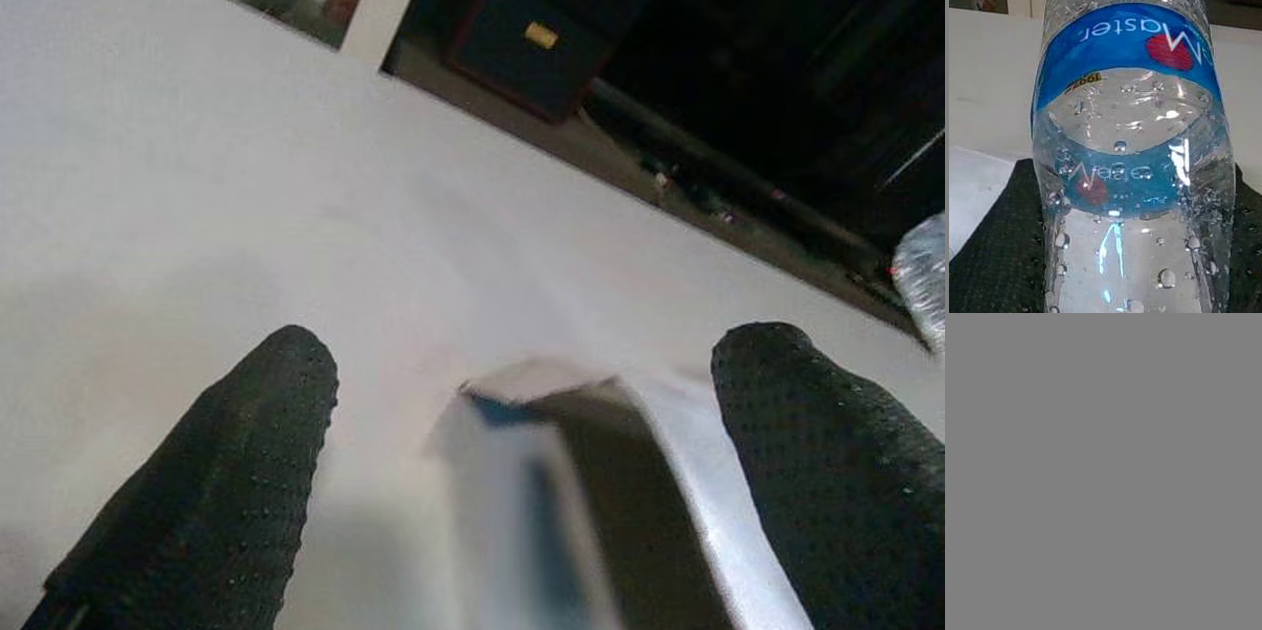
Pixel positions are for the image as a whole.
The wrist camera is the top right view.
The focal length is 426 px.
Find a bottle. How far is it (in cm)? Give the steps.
Pixel: (1130, 148)
Opposite edges: (1033, 160), (1232, 150)
Size in pixels = √((1232 - 1033)² + (160 - 150)²) = 199 px
Physical size ≈ 3.7 cm
Depth = focal length × physical size / size in pixels = 426 × 3.7 / 199 = 7.9 cm
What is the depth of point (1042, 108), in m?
0.083
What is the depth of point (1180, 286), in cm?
6.7
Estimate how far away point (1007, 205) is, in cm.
7.3
